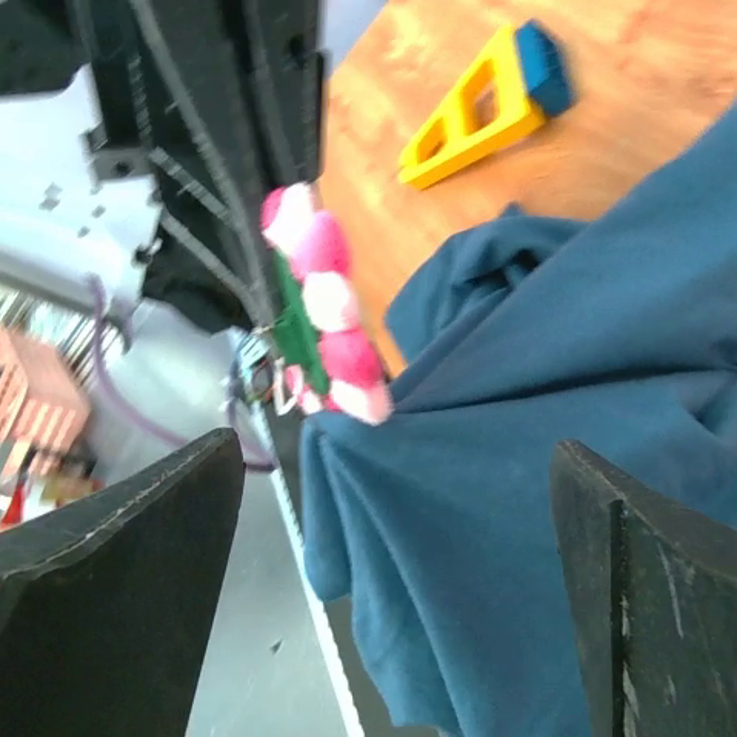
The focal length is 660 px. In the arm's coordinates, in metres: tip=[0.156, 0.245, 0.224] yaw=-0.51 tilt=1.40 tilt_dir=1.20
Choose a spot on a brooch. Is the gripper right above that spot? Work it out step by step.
Brooch: pixel (325, 323)
Going straight down, the gripper lands at: (524, 497)
Error right in the picture ≈ -0.005 m
Error up in the picture ≈ 0.026 m
Picture right, in the arm's axes = (cos(yaw), sin(yaw)) = (cos(-0.51), sin(-0.51)) = (0.873, -0.488)
Picture up, in the arm's axes = (-sin(yaw), cos(yaw)) = (0.488, 0.873)
Move = error right × picture right + error up × picture up = -0.005 × (0.873, -0.488) + 0.026 × (0.488, 0.873) = (0.008, 0.025) m
New position = tip + move = (0.156, 0.245) + (0.008, 0.025) = (0.164, 0.270) m
Distance to move = √(0.008² + 0.025²) = 0.026 m
Lined up (within 0.02 m)? 0.026 ≥ 0.02, so no
